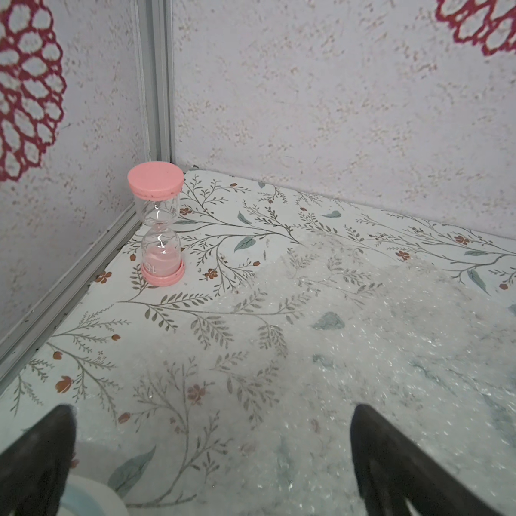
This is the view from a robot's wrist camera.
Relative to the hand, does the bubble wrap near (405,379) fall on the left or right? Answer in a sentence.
To reach the bubble wrap near (405,379), the hand has to go right.
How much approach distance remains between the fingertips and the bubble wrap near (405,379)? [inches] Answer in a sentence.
The fingertips would draw even with the bubble wrap near (405,379) after a forward move of 3.6 inches.
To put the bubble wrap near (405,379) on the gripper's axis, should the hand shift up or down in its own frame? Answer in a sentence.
In the gripper's frame, pointing straight at the bubble wrap near (405,379) requires the gripper to move down.
